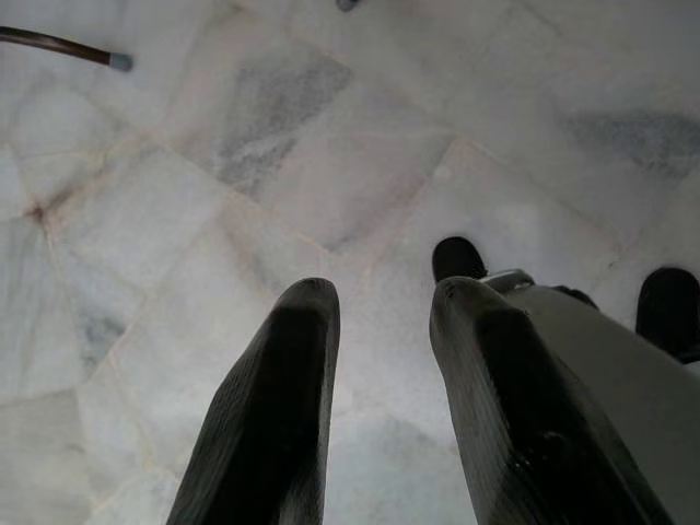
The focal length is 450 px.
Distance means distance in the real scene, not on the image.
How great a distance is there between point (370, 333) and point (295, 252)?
0.556 feet

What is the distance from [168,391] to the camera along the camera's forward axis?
74.7 cm

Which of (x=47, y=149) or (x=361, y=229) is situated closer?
(x=361, y=229)

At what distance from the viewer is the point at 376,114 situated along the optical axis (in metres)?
0.66

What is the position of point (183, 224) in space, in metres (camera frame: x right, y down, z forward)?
(-0.281, -0.061, 0.730)

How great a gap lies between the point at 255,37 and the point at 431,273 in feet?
1.51

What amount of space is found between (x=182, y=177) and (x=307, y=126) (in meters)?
0.23

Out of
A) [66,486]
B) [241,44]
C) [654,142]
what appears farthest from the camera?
[66,486]

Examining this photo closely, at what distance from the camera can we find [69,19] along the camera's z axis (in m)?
0.78

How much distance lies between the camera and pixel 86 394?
0.78m

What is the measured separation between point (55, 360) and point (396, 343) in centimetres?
61.6

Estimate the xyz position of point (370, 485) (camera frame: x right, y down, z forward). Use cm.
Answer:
(2.5, 34.6, 68.6)

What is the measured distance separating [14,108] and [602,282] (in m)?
1.03

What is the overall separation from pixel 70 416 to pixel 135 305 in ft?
0.81

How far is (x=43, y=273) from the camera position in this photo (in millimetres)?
790

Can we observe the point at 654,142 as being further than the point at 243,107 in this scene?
No

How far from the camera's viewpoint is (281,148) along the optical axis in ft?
2.27

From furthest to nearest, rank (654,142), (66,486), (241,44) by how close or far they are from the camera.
1. (66,486)
2. (241,44)
3. (654,142)

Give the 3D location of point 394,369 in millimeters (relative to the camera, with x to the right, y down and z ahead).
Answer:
(61, 161, 670)

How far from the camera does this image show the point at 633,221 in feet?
1.99

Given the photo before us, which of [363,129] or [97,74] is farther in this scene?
[97,74]

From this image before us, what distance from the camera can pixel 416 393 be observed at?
665 mm

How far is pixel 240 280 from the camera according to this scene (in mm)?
713
